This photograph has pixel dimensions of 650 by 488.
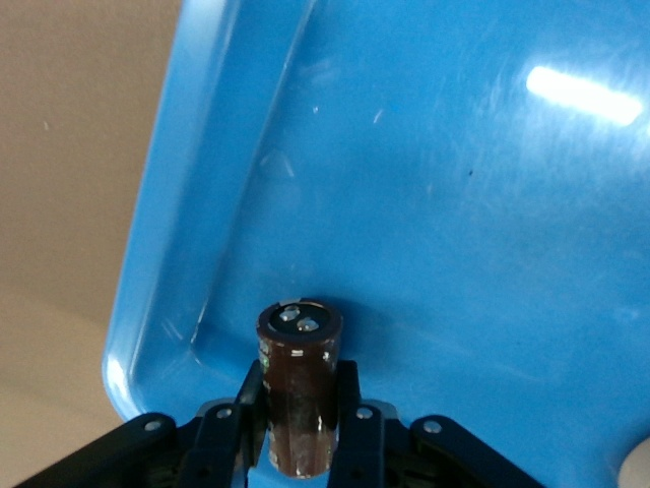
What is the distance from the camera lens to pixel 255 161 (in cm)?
13.7

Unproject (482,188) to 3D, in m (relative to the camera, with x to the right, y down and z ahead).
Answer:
(0.051, -0.020, 0.129)

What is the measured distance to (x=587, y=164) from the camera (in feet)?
0.398

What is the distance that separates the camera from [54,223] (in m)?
0.167

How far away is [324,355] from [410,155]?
72mm

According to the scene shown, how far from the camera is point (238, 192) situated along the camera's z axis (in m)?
0.140

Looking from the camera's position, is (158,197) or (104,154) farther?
(104,154)

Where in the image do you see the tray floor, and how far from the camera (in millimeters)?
(458, 203), 132 millimeters

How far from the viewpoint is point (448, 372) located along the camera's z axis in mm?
158

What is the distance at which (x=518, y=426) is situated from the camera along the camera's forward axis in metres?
0.163

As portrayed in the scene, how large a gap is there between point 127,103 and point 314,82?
0.231 ft

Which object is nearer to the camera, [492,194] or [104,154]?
[492,194]

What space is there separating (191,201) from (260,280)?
4.7cm

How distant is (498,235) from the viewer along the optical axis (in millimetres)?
134

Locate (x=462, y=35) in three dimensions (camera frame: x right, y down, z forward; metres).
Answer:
(0.039, -0.062, 0.114)

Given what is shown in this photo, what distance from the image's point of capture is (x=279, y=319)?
0.139m

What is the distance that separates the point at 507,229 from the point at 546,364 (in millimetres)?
58

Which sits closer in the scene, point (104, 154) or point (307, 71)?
point (307, 71)

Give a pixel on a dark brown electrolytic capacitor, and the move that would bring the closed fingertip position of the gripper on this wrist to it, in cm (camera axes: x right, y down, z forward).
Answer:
[300, 347], offset (0.1, -3.0, -3.8)
